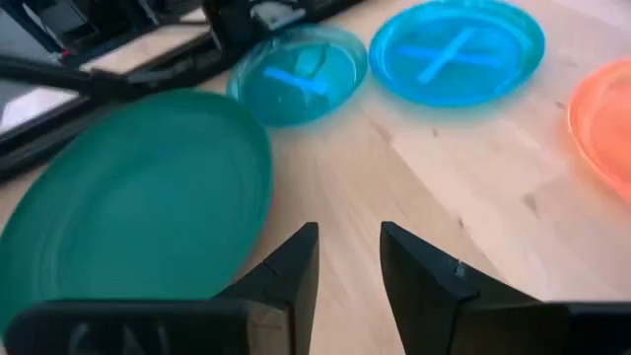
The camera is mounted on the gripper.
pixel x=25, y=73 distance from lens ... 29.8 centimetres
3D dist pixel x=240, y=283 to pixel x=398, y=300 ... 4.5 centimetres
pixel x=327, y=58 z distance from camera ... 34.4 centimetres
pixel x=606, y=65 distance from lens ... 26.6 centimetres
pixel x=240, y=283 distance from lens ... 6.5 centimetres
